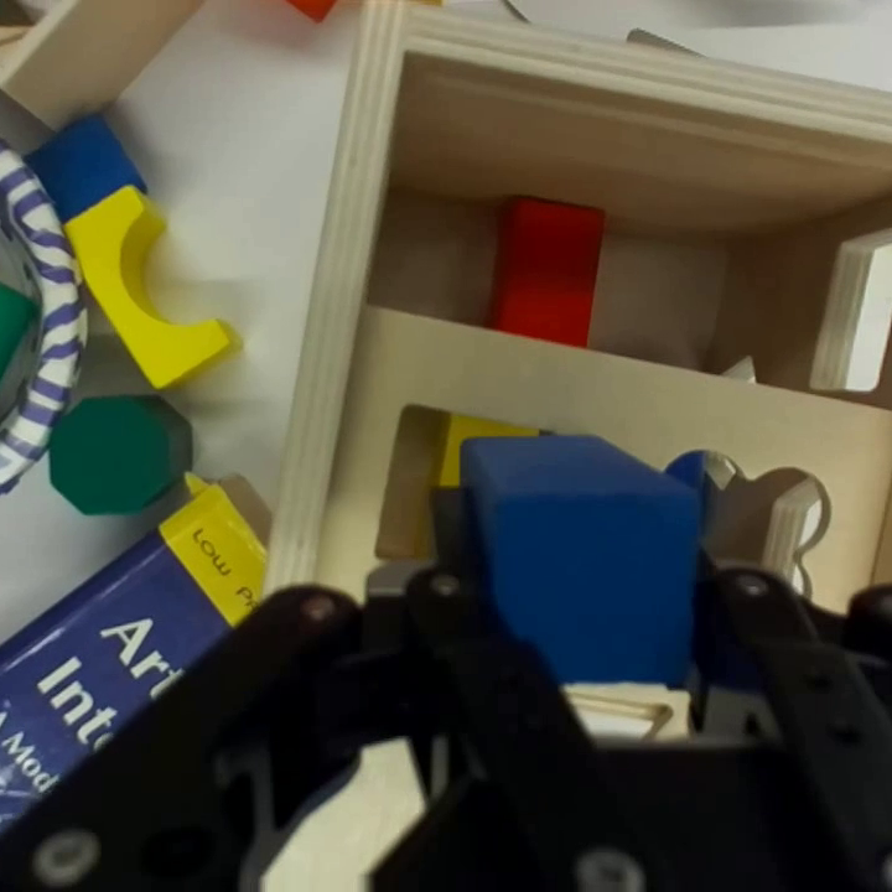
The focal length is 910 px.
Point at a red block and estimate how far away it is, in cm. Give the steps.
Position in the image: (553, 233)
Edge pixels: (497, 264), (596, 278)
Size in the image = √((596 - 497)² + (278 - 264)²) = 100 px
Actual size ≈ 3.0 cm
Depth = focal length × actual size / size in the image = 910 × 3.0 / 100 = 27.3 cm
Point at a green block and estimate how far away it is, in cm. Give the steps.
Position in the image: (123, 437)
Edge pixels: (118, 398), (123, 513)
Size in the image = √((123 - 118)² + (513 - 398)²) = 115 px
Actual size ≈ 3.5 cm
Depth = focal length × actual size / size in the image = 910 × 3.5 / 115 = 27.7 cm
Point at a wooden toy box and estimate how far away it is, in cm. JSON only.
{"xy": [761, 175], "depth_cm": 21.3}
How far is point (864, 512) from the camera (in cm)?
19.8
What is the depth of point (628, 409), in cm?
19.2
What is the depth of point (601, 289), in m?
0.307
